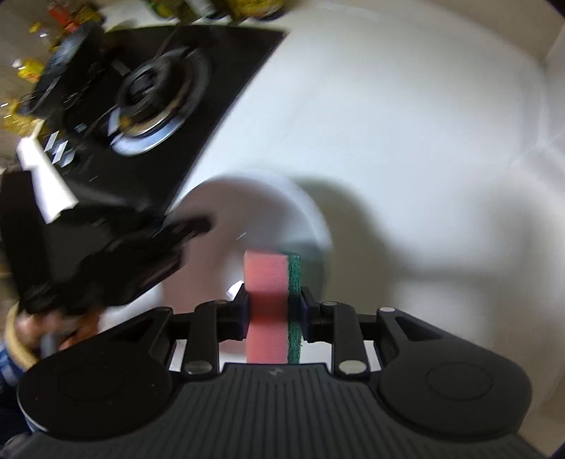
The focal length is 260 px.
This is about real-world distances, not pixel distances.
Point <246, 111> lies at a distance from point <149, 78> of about 183 mm.
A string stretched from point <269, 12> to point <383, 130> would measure 261 mm.
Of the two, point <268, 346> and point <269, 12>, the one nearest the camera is point <268, 346>.
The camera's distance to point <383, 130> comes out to 227 mm.
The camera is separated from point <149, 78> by 313 mm.
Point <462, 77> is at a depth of 205 mm.
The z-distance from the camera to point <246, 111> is 275 mm.
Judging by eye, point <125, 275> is 147 mm from the camera.
